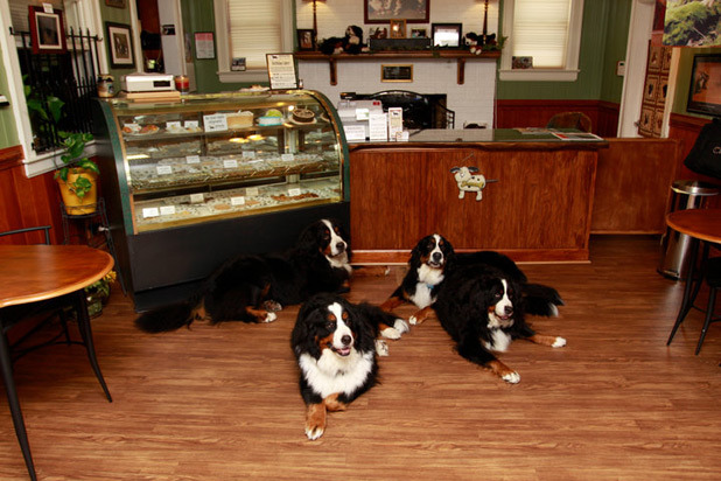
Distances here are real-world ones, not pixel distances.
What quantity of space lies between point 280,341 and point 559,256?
2704 mm

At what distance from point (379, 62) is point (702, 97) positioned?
4.75 m

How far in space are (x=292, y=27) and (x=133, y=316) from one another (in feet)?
19.5

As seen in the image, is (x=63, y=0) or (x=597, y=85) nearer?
(x=63, y=0)

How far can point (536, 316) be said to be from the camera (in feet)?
13.7

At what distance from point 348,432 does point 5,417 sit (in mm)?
1777

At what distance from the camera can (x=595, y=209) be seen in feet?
18.4

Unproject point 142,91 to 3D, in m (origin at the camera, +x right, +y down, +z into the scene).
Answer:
(-1.65, -1.13, 4.37)

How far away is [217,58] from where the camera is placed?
9016mm

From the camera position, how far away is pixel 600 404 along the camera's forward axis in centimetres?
307

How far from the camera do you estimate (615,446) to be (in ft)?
8.96

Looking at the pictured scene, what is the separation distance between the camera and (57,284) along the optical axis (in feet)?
8.13

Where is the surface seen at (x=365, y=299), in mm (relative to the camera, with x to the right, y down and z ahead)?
(41, 457, 4477)

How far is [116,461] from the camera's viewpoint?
2.67m

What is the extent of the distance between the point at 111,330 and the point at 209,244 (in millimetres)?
897

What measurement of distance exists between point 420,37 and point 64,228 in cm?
597

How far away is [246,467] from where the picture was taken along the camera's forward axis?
262 cm

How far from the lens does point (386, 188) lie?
5004mm

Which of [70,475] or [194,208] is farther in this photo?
[194,208]

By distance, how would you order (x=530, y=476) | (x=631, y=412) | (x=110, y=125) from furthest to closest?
(x=110, y=125)
(x=631, y=412)
(x=530, y=476)

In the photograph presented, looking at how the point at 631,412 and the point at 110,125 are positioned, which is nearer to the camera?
the point at 631,412

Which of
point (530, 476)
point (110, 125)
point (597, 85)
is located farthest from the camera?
point (597, 85)

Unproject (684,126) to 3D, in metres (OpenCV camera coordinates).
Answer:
(3.12, -1.10, 5.57)
